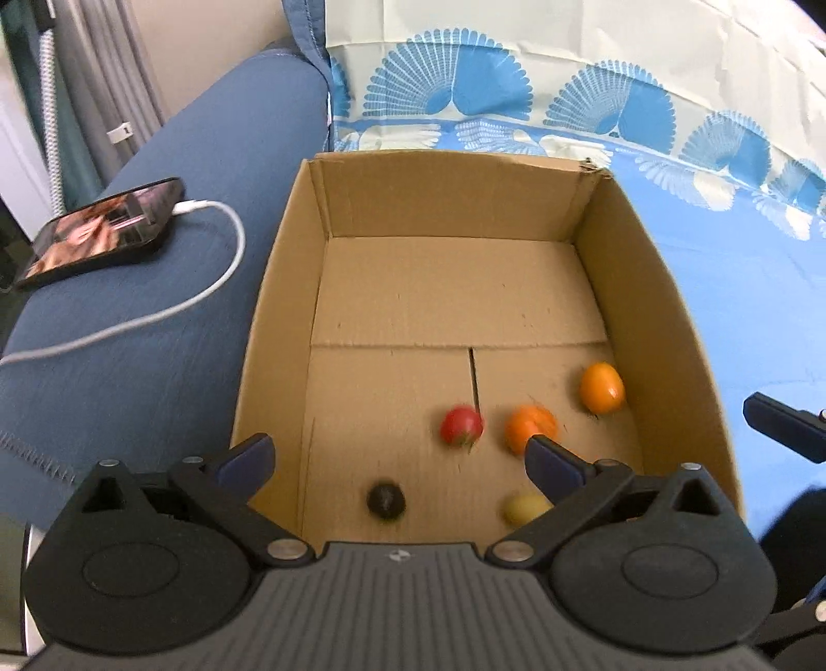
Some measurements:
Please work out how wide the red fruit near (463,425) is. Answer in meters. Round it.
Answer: 0.03 meters.
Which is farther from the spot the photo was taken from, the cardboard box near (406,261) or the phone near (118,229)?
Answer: The cardboard box.
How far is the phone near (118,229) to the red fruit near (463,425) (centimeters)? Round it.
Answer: 28 centimeters.
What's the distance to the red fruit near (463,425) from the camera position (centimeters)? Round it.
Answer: 26 centimeters.
